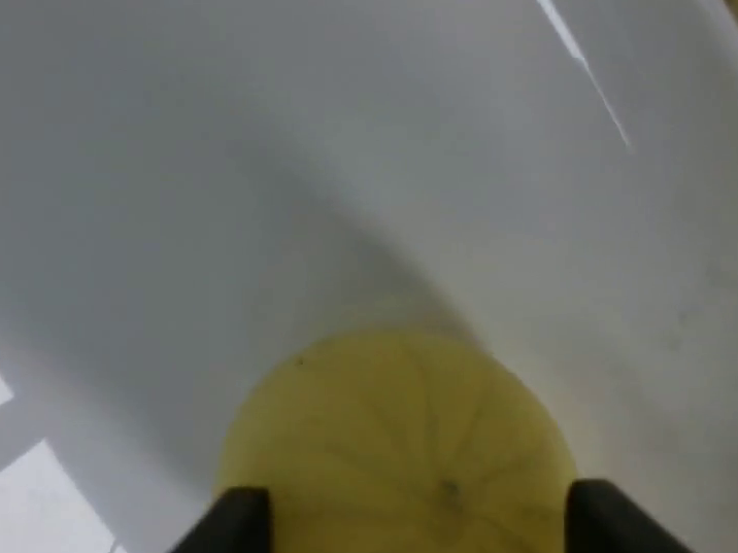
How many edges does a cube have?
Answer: Twelve edges
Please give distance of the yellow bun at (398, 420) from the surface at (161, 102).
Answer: The real-world distance between the yellow bun at (398, 420) and the surface at (161, 102) is approximately 71 mm.
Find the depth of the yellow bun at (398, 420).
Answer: In camera coordinates, the yellow bun at (398, 420) has a depth of 120 mm.
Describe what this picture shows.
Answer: A blurry close-up shows a rounded yellow object with creases meeting at a dark spot, between two dark gripper tips and against a smooth grey-white surface.
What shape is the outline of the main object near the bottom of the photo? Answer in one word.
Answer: Round
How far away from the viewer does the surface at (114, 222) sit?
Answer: The estimated depth of the surface at (114, 222) from the camera is 160 mm.
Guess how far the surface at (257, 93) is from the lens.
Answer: Relative to the camera, the surface at (257, 93) sits at a depth of 154 mm.
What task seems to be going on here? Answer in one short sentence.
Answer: The gripper seems to be picking up or putting down a yellow object.
